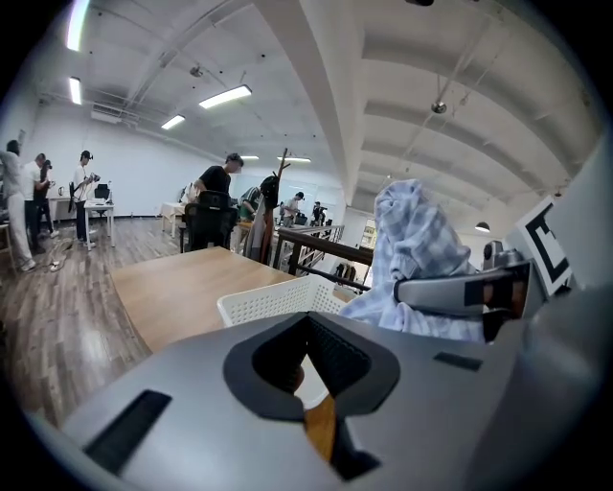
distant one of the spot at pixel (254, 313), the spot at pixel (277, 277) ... the spot at pixel (277, 277)
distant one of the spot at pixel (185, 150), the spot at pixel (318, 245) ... the spot at pixel (185, 150)
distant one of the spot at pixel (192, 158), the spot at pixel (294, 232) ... the spot at pixel (192, 158)
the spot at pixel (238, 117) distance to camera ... 320.1 cm
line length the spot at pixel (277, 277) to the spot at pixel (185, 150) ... 615.3 cm
